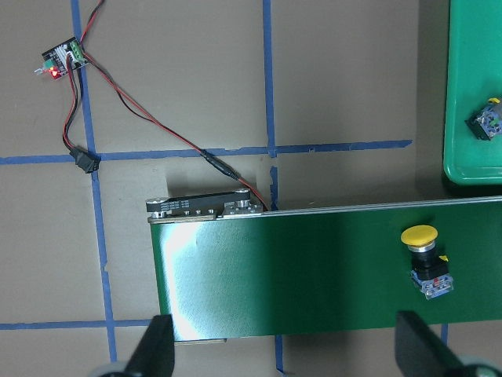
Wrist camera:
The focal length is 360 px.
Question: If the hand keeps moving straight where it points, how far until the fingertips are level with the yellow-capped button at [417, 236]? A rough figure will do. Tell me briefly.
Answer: 10 in more.

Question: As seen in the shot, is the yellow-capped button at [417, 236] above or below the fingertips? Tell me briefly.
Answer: In the shot, the yellow-capped button at [417, 236] is above the fingertips.

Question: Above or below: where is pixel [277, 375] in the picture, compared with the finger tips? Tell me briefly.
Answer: In the picture, pixel [277, 375] is below the finger tips.

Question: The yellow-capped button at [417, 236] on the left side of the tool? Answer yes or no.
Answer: No.

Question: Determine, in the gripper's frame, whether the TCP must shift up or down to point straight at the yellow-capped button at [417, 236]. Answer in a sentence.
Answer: Shift down.

